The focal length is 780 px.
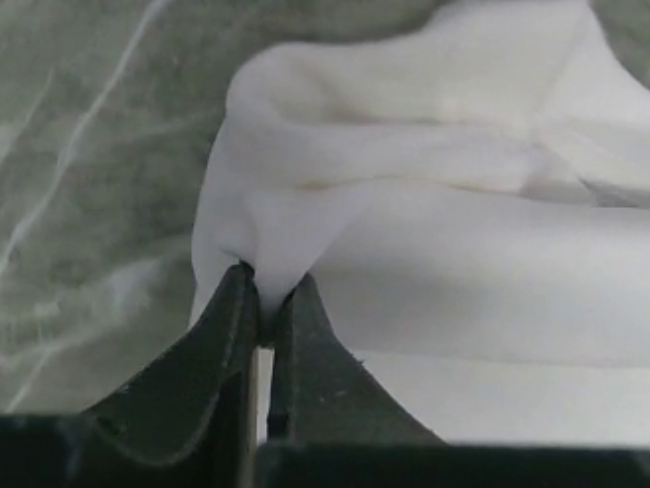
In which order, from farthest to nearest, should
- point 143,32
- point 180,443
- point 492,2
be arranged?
point 492,2
point 143,32
point 180,443

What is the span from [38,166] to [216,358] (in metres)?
0.078

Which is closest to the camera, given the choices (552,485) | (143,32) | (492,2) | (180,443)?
(552,485)

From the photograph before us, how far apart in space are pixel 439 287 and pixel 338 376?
8.1cm

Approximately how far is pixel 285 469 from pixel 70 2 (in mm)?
131

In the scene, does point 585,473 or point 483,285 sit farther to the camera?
point 483,285

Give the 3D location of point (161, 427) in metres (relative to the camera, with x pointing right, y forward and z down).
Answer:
(-0.016, 0.077, 0.018)

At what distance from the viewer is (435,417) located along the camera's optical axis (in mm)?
211

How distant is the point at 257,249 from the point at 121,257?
3.9cm

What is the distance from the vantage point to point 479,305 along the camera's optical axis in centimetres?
17.5

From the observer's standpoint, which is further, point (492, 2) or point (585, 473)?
point (492, 2)

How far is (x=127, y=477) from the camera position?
4.3 cm

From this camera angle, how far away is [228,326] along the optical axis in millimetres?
111

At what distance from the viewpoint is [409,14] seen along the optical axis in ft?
0.550

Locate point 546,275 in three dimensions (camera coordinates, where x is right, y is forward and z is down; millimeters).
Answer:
(50, 175, 7)

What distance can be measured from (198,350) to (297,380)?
0.017 m

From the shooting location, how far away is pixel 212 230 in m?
0.167

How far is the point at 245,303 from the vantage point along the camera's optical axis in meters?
0.123

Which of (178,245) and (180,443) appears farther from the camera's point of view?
(178,245)

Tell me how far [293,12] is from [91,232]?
6.4cm

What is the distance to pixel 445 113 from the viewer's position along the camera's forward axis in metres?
0.180

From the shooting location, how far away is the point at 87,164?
0.159 m

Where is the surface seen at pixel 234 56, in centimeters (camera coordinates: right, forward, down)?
(-1.9, 15.9, -3.9)
